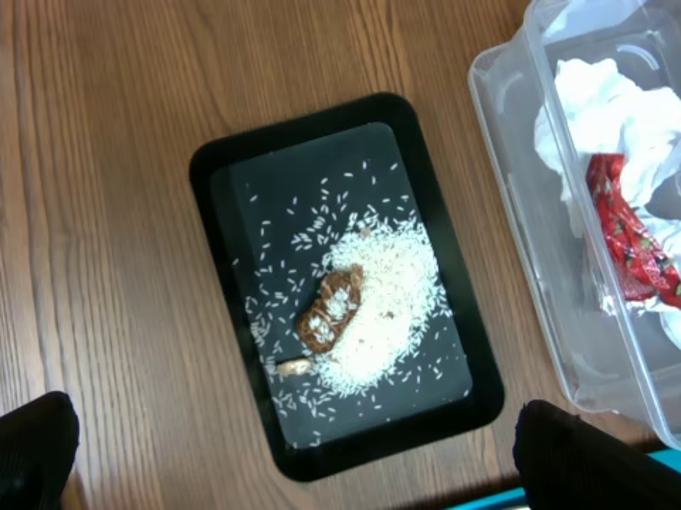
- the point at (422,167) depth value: 39.5 cm
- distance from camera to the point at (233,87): 39.7 cm
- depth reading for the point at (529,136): 41.4 cm
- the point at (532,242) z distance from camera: 41.3 cm
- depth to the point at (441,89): 41.7 cm
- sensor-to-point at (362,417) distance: 39.0 cm
